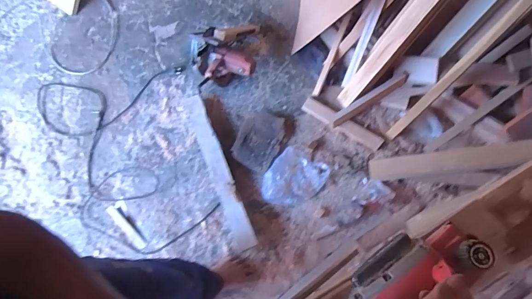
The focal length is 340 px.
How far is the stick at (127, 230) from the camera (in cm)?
126.5
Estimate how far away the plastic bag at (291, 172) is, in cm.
130.0
